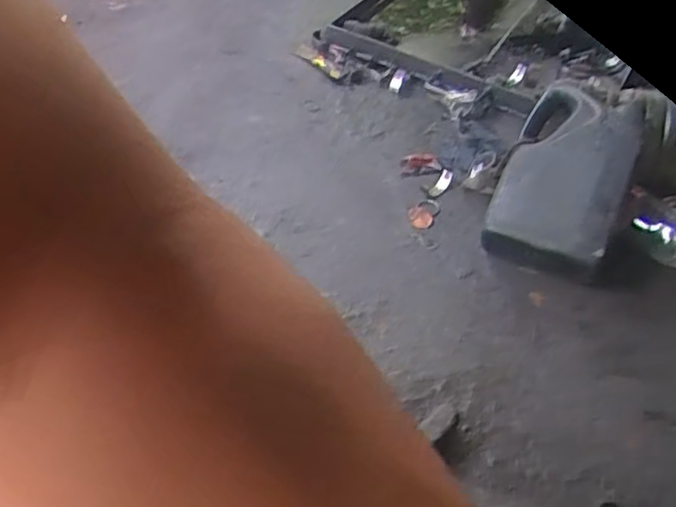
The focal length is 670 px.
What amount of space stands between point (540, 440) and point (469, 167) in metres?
0.549

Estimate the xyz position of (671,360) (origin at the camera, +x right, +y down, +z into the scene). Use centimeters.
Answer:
(50.3, 16.1, 100.6)

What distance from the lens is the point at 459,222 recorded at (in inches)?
46.56

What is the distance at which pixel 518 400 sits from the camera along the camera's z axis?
97.6 centimetres

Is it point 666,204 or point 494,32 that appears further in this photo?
point 494,32

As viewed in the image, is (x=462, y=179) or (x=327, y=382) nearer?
(x=327, y=382)

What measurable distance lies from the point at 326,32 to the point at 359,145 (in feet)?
1.120

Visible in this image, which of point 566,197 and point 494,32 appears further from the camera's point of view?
point 494,32

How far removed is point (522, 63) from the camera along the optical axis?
1.455m

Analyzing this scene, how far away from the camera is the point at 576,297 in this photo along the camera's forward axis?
1.098 metres

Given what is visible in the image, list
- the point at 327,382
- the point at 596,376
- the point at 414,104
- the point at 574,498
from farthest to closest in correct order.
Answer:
the point at 414,104 > the point at 596,376 > the point at 574,498 > the point at 327,382

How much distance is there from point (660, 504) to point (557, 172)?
504 mm

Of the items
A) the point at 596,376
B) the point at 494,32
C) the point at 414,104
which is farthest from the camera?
the point at 494,32

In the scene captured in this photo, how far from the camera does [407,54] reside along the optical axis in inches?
54.94

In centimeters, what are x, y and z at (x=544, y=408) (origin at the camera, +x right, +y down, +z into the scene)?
(30.2, 22.8, 97.4)

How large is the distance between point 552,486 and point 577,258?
35.6 centimetres

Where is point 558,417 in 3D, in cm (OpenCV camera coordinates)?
(32.0, 23.8, 96.3)

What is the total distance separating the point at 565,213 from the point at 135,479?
1.002m

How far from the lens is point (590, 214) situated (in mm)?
1039

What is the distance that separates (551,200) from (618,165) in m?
0.115

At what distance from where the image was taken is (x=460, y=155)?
1300 mm

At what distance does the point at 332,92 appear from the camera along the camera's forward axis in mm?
1401

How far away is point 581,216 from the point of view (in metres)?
1.039
